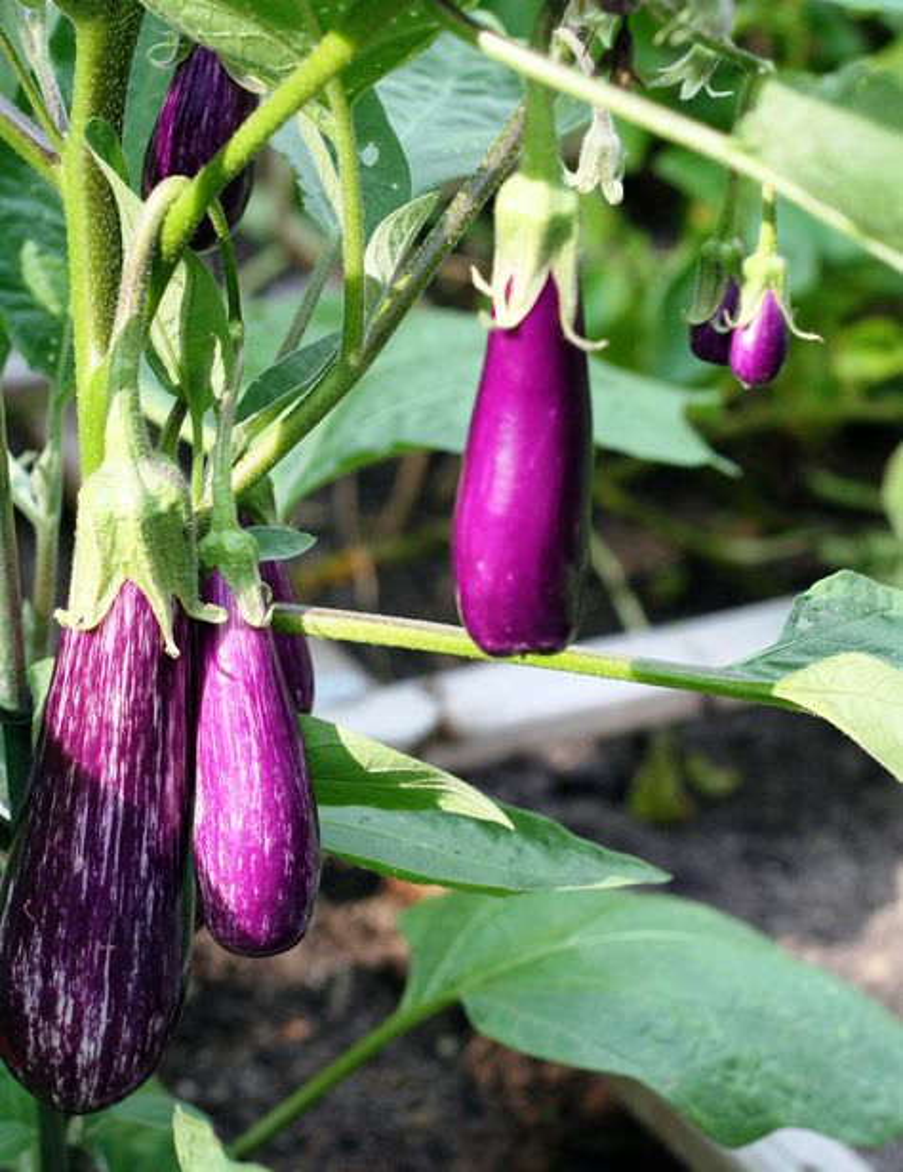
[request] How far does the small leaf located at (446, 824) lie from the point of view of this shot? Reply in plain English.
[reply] About 41.3 inches from the camera.
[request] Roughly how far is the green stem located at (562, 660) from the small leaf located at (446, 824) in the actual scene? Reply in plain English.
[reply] I get 9.0 inches.
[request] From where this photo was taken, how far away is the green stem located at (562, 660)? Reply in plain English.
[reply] Estimated at 32.8 inches.
